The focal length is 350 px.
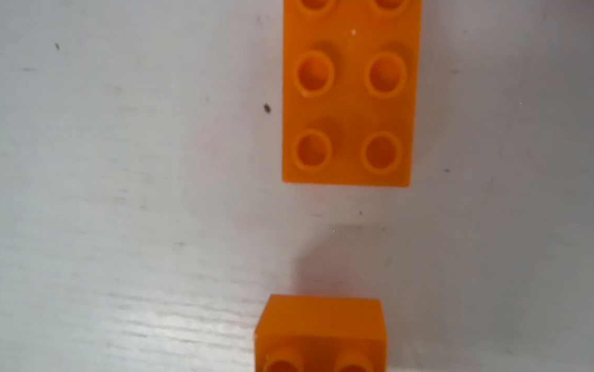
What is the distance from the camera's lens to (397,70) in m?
0.079

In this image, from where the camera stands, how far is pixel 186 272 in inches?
4.53

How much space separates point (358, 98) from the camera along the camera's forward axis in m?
0.083

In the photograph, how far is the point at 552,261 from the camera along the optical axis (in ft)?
0.331

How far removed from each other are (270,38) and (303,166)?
0.133ft

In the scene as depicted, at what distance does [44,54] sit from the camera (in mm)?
110

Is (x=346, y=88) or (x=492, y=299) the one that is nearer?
(x=346, y=88)

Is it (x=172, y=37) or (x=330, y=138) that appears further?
(x=172, y=37)

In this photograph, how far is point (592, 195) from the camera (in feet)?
0.318

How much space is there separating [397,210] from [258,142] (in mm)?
46

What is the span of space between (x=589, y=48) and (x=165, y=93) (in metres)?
0.120

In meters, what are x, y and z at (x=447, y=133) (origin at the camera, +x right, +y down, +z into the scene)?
(0.044, -0.014, 0.100)

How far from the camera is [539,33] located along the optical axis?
0.093 m

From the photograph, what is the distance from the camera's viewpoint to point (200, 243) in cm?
11.3

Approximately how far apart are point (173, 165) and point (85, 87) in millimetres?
33

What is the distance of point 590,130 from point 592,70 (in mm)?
15

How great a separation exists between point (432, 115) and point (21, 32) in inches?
4.84

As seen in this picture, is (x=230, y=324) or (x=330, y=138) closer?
(x=330, y=138)

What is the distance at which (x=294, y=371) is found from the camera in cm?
8.2

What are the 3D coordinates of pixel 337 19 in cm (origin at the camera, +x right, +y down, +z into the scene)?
(1.0, -3.6, 8.1)

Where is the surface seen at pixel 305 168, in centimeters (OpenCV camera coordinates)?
(0.2, -0.4, 8.3)
